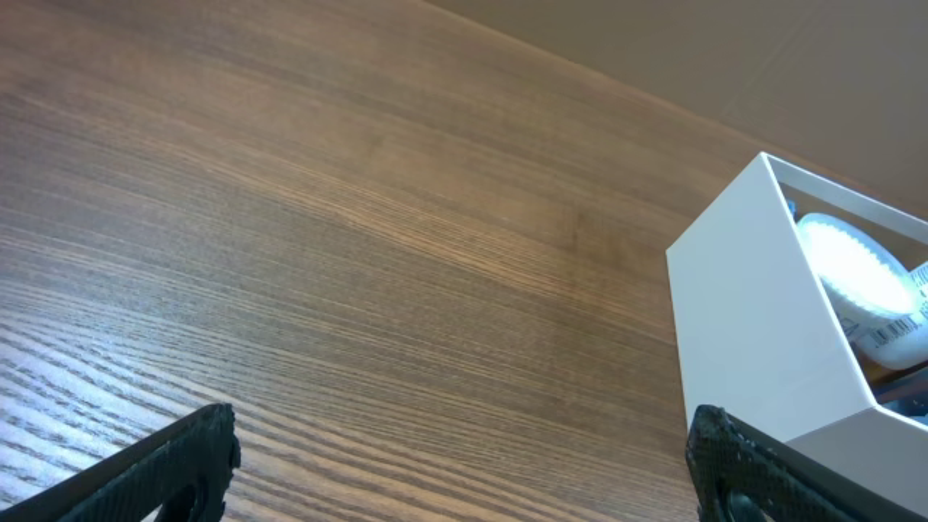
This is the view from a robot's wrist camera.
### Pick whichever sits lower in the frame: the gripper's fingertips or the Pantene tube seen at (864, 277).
The gripper's fingertips.

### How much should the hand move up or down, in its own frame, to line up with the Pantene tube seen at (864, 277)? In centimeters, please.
Down 6.1 cm.

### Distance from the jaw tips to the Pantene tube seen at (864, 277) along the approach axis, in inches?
7.1 in.

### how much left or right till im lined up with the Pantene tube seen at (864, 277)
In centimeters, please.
Right 24.4 cm.

